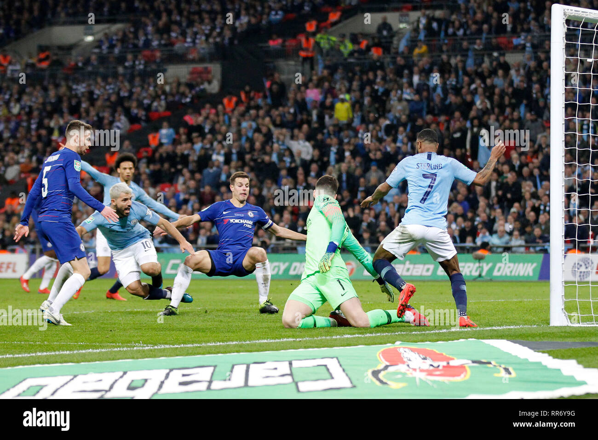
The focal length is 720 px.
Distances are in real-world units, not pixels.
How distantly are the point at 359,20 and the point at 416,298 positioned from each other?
58.3 ft

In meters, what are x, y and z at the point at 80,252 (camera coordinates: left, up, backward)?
(2.57, -0.38, -8.53)

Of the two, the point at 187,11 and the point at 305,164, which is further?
the point at 187,11

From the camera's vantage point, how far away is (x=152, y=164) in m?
24.5

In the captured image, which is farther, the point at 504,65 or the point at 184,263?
the point at 504,65

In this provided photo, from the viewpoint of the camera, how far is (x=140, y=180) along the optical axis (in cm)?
2397

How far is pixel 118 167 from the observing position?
1054cm

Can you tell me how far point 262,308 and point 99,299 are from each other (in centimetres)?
445

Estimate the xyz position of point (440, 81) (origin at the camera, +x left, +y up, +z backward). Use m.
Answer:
(-4.48, 4.39, -22.92)

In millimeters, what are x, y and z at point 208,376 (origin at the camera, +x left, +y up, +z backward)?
(613, -1054, -4891)

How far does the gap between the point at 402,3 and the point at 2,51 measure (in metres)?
17.4

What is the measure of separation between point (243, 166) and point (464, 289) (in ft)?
52.0

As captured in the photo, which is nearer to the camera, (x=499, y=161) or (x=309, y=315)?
(x=309, y=315)

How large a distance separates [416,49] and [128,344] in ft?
65.3

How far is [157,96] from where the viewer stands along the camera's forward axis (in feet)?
90.7

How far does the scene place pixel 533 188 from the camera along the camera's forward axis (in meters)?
19.2

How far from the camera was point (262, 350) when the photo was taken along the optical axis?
6059mm

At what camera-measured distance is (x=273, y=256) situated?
20359 mm

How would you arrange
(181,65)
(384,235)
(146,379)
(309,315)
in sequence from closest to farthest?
(146,379) < (309,315) < (384,235) < (181,65)

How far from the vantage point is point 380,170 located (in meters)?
21.3

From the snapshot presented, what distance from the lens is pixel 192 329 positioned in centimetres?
813

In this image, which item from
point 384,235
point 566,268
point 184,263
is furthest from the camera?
point 384,235

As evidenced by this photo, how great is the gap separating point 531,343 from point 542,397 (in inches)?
87.7
